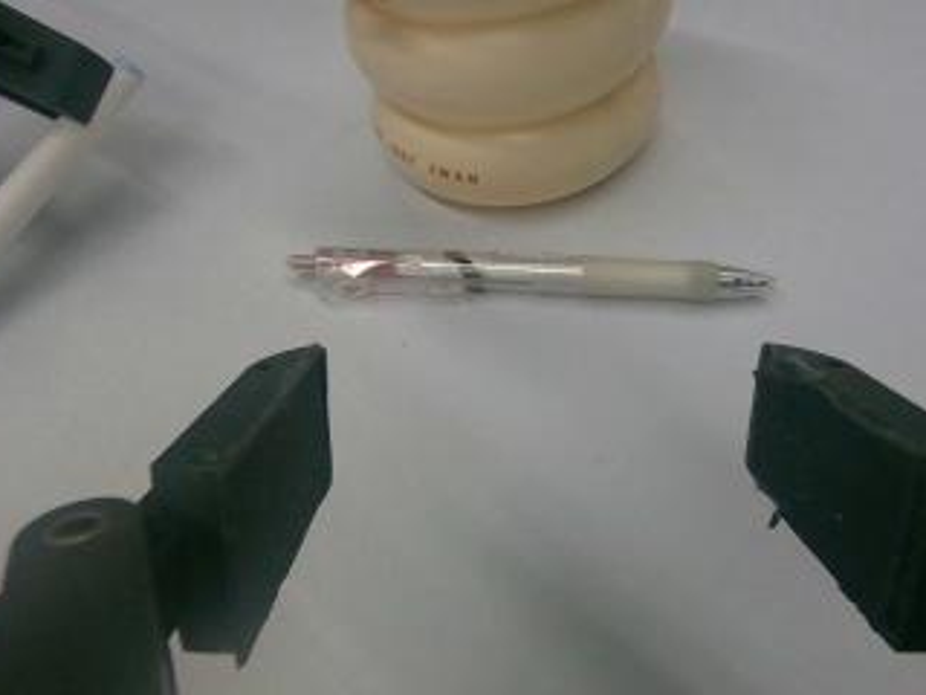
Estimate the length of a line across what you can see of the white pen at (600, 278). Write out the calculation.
True size ~ 14.4 cm
Edge pixels: (296, 270), (773, 283)
Size in pixels = sqrt((773 - 296)**2 + (283 - 270)**2) = 477 px
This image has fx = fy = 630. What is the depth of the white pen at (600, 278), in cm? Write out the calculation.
Distance from the camera = focal length * true size / size in pixels = 630 * 14.4 / 477 = 19.0 cm
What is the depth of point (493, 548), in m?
0.147
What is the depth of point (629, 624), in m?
0.133
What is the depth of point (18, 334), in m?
0.210
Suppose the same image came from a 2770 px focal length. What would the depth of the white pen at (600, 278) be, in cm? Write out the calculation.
Distance from the camera = focal length * true size / size in pixels = 2770 * 14.4 / 477 = 83.6 cm
